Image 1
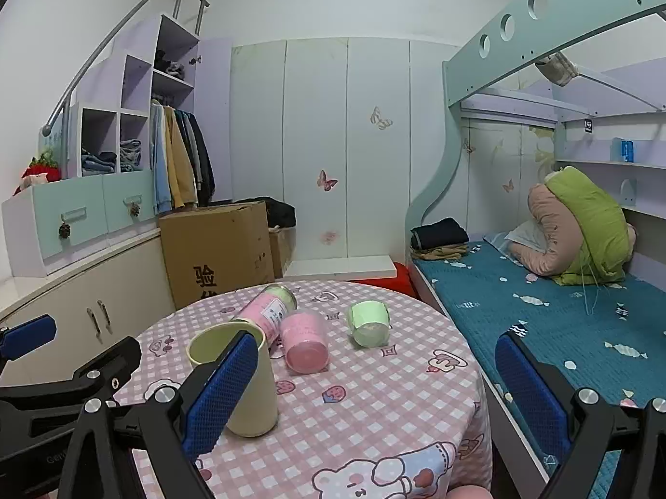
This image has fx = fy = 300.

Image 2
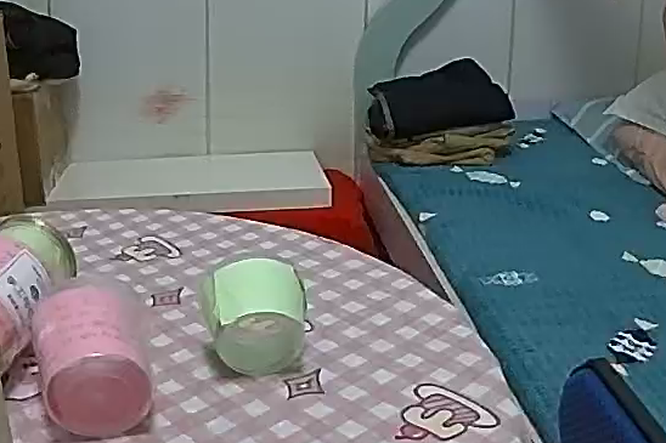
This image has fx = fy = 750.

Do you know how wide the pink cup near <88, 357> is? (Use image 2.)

5.6 centimetres

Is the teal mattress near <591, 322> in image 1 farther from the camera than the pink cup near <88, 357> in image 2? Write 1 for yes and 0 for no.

1

